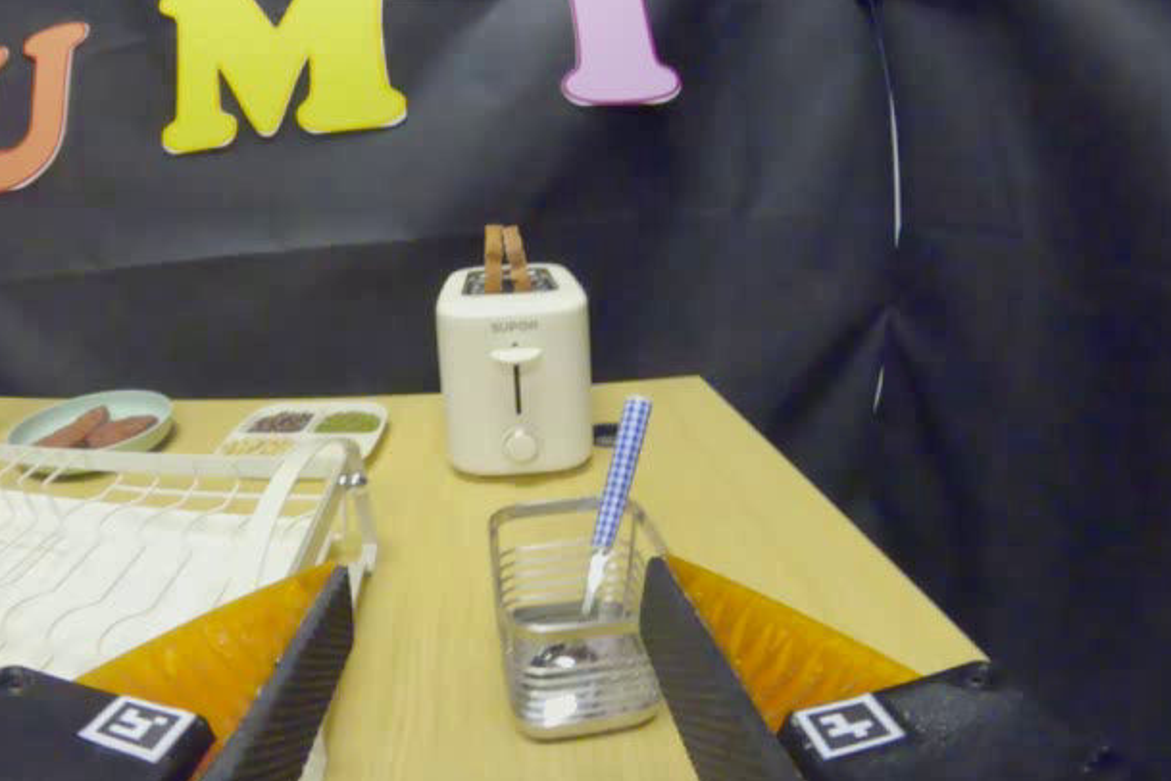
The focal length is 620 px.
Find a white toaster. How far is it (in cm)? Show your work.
Location: (506, 331)
Edges: (440, 372), (590, 366)
Apparent span = √((590 − 440)² + (372 − 366)²) = 150 px
Physical span ≈ 12.3 cm
Distance = focal length × physical span / apparent span = 620 × 12.3 / 150 = 50.8 cm
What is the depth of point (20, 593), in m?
0.280
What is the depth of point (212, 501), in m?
0.454
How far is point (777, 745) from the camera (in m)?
0.064
